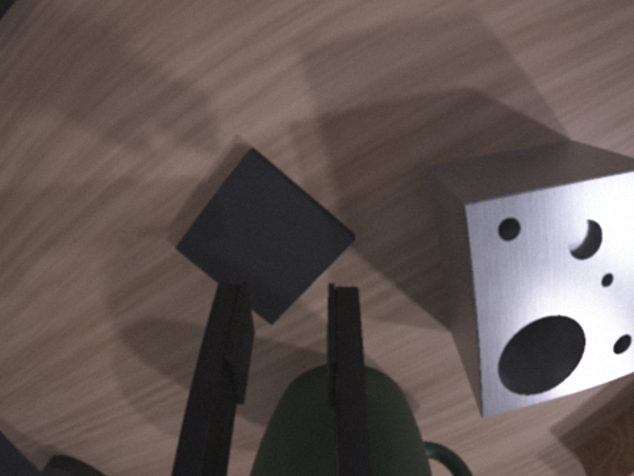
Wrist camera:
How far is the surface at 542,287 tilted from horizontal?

around 0 degrees

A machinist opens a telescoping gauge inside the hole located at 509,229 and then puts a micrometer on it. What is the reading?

around 0.008 meters

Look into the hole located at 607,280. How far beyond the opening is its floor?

around 0.003 meters

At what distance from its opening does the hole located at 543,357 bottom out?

around 0.036 meters

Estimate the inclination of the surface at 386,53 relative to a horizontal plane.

around 0 degrees

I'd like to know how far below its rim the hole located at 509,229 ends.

around 0.009 meters

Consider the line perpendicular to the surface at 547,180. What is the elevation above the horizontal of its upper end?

around 1 degree

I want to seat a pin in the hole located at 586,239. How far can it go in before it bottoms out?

around 0.005 meters

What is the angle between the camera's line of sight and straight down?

around 20 degrees

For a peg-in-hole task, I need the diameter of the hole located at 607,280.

around 0.006 meters

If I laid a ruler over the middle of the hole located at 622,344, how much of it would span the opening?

around 0.010 meters

